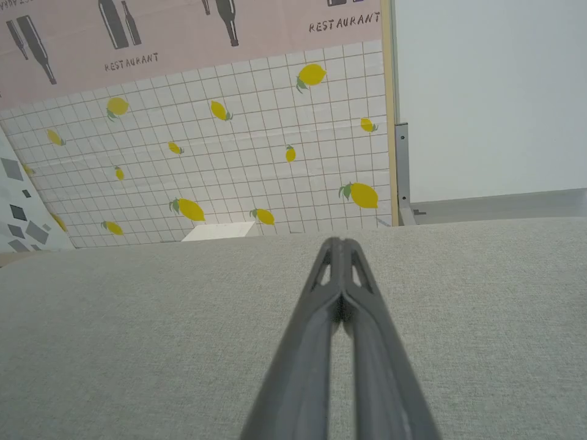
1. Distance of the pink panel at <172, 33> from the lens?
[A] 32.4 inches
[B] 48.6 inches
[A]
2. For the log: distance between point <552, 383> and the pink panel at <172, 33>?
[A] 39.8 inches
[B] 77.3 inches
[A]
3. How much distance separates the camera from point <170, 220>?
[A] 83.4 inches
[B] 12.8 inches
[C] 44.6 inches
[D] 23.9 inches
[C]
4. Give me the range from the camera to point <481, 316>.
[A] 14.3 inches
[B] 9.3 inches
[B]
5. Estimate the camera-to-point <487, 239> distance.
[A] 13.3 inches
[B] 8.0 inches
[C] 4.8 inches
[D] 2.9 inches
[A]
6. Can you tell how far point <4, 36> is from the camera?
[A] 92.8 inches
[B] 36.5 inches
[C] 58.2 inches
[B]
